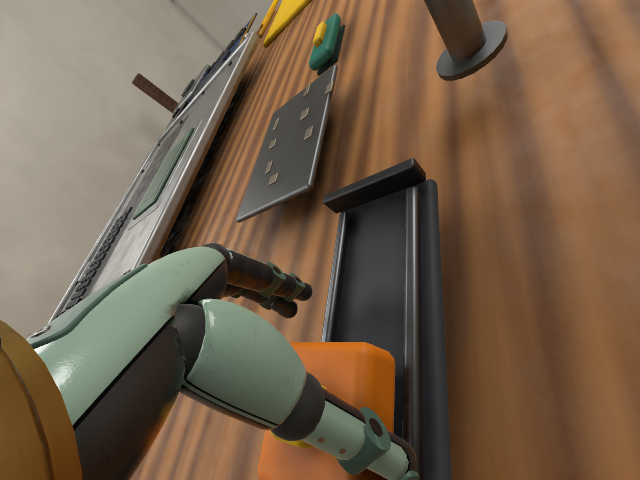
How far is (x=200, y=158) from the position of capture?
0.679 meters

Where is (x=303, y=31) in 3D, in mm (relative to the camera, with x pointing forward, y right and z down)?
(772, -44, -551)

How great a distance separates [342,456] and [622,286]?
0.153 metres

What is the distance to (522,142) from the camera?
208 millimetres

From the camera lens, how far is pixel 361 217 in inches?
8.57

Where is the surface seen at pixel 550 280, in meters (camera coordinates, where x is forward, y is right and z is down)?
(0.159, 0.126, 0.022)

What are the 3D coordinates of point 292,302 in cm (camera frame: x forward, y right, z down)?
(18.0, -1.7, 3.9)

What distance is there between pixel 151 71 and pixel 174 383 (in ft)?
8.117

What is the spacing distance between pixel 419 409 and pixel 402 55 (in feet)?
1.316

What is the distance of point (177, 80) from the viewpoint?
2.083 m

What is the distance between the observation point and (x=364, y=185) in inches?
7.79

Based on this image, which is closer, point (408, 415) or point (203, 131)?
point (408, 415)

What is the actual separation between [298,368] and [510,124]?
9.39 inches

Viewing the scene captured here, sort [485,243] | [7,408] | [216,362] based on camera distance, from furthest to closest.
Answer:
[485,243] > [216,362] > [7,408]

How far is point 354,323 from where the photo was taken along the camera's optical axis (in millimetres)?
178

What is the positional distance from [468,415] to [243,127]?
74.4cm

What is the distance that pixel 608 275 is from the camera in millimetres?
144

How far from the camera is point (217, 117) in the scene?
740mm

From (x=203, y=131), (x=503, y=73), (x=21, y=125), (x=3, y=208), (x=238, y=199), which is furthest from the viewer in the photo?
(x=21, y=125)

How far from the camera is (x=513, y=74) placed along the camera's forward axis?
24.1cm

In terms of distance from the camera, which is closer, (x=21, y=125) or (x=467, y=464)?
(x=467, y=464)

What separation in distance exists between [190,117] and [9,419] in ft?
4.002

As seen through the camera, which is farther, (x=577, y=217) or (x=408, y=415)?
(x=577, y=217)
